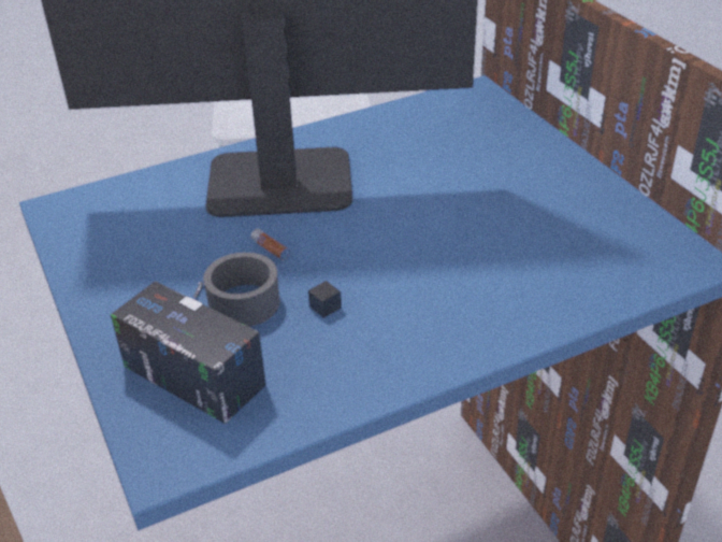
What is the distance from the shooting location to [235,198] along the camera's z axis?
1379mm

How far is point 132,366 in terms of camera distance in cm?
110.4

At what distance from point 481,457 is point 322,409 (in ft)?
3.90

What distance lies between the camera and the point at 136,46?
1.27 metres

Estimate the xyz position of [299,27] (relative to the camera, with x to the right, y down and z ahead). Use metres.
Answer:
(-0.085, -0.334, 1.264)

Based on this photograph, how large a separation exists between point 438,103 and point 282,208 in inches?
15.99

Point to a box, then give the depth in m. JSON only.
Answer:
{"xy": [190, 351], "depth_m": 1.014}

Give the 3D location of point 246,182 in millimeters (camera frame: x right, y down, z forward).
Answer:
(-176, -136, 1412)

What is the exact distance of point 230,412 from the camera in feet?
3.43

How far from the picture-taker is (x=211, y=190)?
1.40m

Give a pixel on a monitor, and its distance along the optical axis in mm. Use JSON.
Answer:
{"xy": [262, 71], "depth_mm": 1273}

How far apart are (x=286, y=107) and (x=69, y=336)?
1.428 feet

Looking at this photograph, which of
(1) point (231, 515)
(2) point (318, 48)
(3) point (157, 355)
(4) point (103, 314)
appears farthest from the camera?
(1) point (231, 515)

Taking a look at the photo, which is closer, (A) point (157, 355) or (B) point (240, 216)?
(A) point (157, 355)

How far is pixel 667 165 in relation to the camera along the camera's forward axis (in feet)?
4.29

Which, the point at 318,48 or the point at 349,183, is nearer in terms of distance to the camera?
the point at 318,48

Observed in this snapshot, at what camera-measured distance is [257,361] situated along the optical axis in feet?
3.46

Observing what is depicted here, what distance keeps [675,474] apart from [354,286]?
67.8 centimetres

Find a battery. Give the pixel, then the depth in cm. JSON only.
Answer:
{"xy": [270, 244], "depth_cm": 127.7}

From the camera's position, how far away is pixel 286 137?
1340mm
